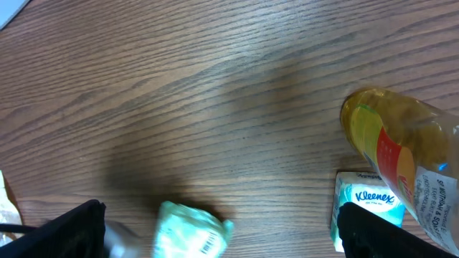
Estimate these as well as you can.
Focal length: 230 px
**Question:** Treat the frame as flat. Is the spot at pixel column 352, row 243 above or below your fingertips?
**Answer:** The spot at pixel column 352, row 243 appears below the fingertips in the frame.

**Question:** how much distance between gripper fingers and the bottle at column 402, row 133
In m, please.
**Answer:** The distance from the fingertips to the bottle at column 402, row 133 is 0.098 metres.

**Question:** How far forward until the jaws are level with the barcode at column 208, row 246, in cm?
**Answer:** The along-axis distance from the fingertips to the barcode at column 208, row 246 works out to 9.0 centimetres.

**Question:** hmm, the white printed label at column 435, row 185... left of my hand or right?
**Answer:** To grasp the white printed label at column 435, row 185, the jaws have to slide right.

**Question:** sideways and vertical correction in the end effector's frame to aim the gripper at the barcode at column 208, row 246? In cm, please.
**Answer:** To line the gripper up with the barcode at column 208, row 246 in its own frame, it should move 2.0 centimetres to the left and 13.4 centimetres down.

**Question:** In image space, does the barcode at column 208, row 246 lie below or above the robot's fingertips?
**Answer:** The barcode at column 208, row 246 appears below the robot's fingertips in the 2D image.

